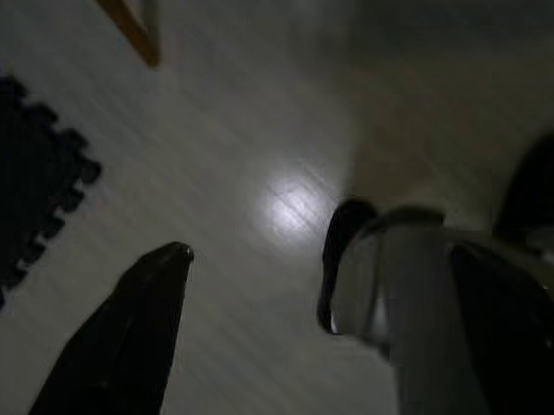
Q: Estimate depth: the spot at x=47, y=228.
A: 61.6 centimetres
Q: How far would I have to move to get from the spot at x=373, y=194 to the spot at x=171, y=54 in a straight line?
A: 33.0 centimetres
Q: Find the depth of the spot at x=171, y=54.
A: 58.4 centimetres
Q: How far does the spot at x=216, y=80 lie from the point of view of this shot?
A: 58.4 centimetres
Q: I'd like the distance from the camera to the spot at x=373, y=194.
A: 59.4 centimetres
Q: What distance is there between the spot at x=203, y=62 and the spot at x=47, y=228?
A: 31.8 centimetres
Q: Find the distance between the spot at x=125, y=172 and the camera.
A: 60.7 centimetres
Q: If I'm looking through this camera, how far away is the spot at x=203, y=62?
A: 58.5 centimetres
